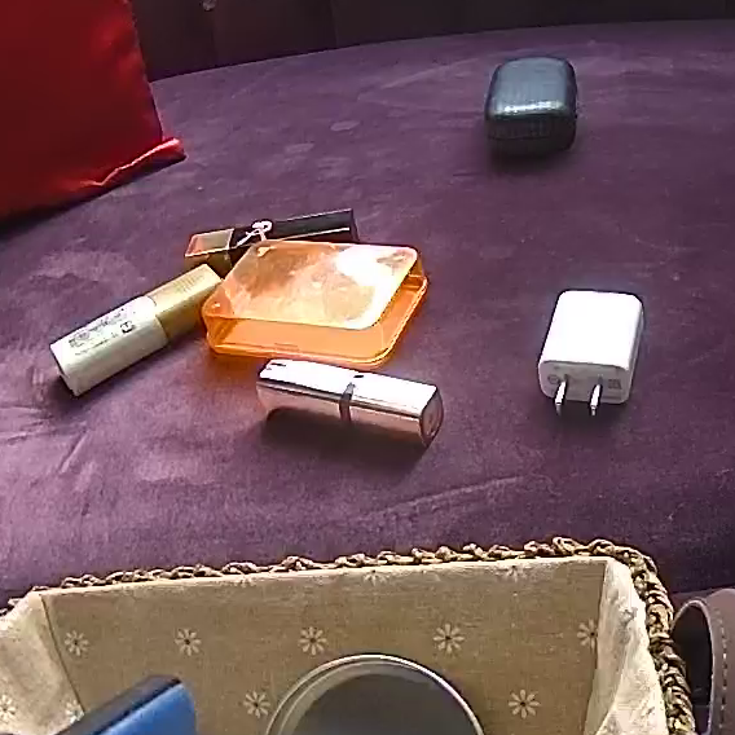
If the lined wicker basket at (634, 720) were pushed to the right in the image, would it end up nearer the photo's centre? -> no
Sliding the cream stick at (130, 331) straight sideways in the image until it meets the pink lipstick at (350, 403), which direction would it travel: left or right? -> right
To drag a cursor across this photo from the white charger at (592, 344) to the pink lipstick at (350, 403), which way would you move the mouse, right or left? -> left
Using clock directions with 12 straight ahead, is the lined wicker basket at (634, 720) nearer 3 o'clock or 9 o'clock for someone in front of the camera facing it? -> 9 o'clock
